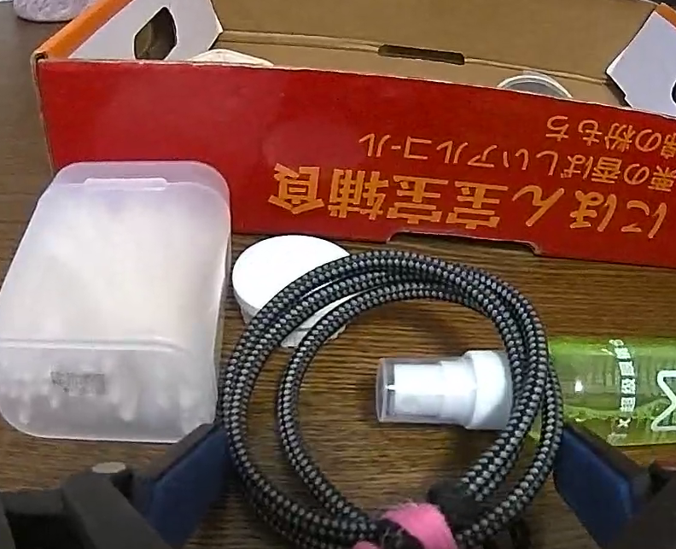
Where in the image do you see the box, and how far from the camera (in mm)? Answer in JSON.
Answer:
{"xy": [440, 185], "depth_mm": 230}

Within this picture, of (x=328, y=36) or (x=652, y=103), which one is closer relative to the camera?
(x=652, y=103)

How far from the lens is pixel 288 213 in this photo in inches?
9.47

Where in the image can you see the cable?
[387,382]

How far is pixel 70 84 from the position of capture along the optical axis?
20.6 cm

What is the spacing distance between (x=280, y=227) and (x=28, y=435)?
0.123m

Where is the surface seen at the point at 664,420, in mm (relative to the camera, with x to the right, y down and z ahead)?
(93, 42, 163)

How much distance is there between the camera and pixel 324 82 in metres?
0.204

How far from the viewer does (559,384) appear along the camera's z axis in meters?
0.148

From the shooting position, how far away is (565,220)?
0.784 ft

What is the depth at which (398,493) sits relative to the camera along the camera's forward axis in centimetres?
16.5

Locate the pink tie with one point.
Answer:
[437,540]

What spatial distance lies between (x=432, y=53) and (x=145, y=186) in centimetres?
29.3

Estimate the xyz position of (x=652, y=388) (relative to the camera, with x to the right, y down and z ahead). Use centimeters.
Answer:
(8.8, 3.2, 16.2)

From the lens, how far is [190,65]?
20.1 centimetres

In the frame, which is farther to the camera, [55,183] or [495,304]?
[55,183]

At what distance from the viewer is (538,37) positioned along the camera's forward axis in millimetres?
413

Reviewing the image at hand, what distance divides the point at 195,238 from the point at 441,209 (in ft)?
0.321

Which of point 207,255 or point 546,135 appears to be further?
point 546,135

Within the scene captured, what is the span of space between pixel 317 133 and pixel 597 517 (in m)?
0.154

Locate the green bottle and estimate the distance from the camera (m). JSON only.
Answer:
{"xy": [662, 391], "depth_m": 0.162}
